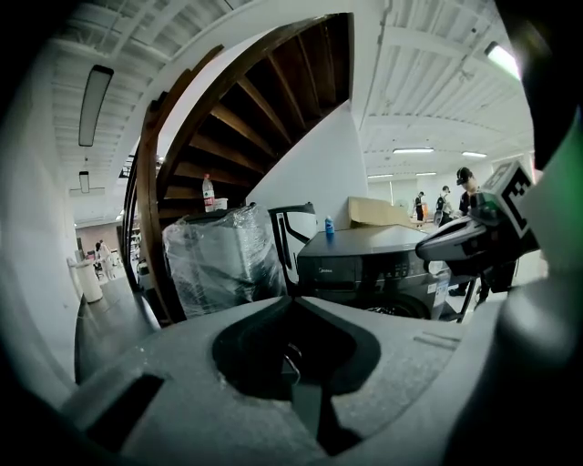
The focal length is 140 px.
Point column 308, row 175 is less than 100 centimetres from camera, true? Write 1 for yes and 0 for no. 0
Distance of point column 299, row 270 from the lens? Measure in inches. 20.3 inches.
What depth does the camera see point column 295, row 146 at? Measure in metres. 1.763 metres.
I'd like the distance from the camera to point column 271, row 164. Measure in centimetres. 186.4 centimetres.
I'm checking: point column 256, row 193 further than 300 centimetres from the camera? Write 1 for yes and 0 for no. 0
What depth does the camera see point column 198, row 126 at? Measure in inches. 27.7 inches.
